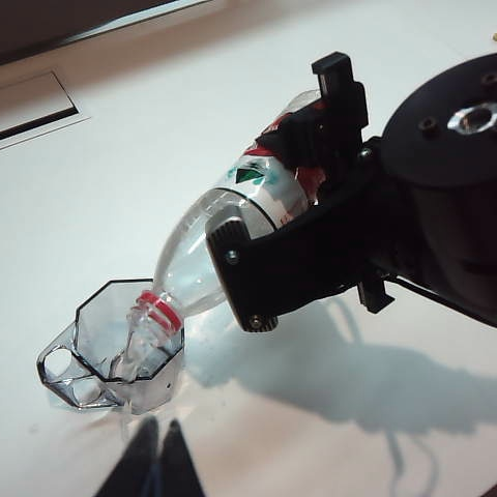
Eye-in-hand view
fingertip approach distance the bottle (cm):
19
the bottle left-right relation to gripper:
right
